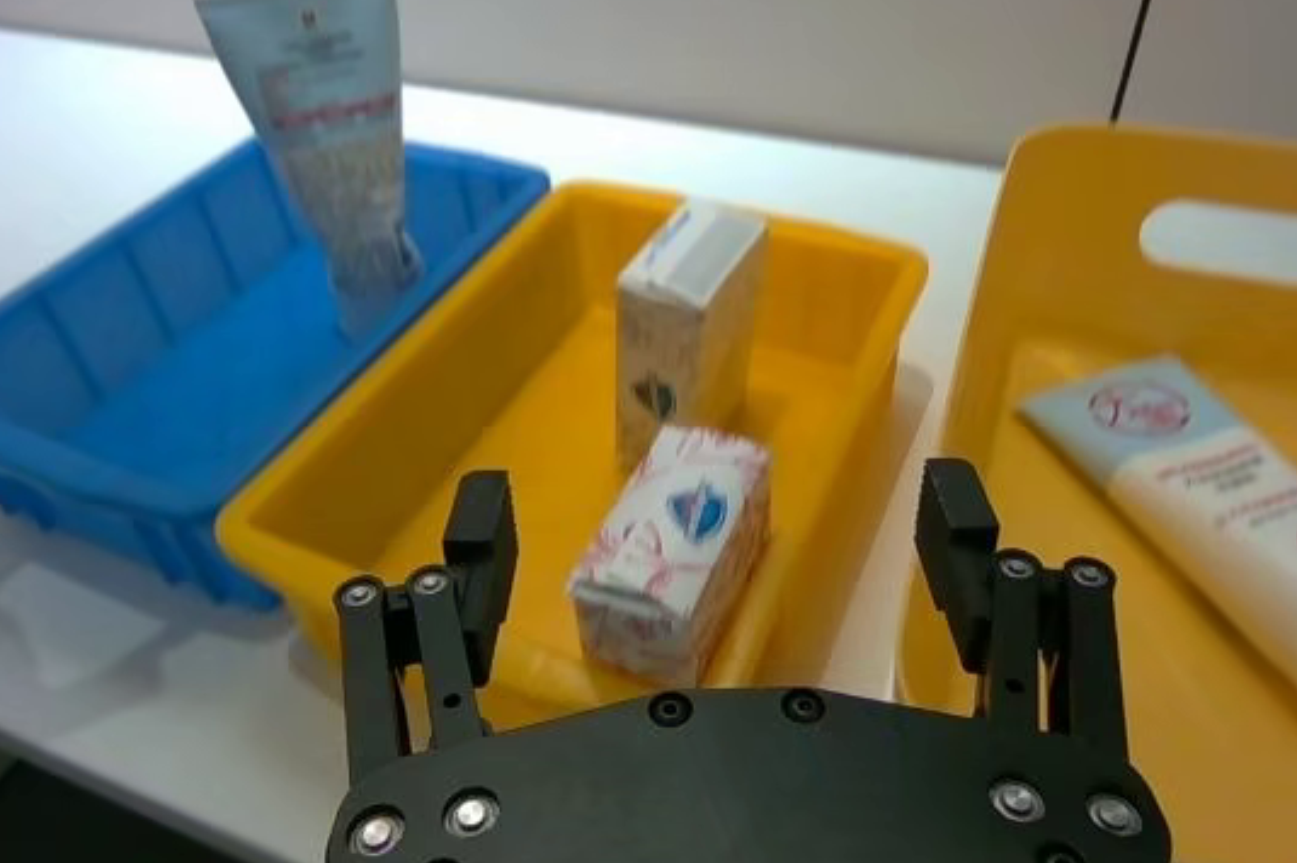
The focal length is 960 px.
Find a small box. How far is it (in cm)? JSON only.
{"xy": [672, 556], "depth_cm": 24.2}
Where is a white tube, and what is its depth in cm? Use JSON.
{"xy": [1293, 568], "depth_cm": 30.7}
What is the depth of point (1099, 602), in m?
0.146
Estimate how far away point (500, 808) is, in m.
0.108
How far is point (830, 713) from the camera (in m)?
0.117
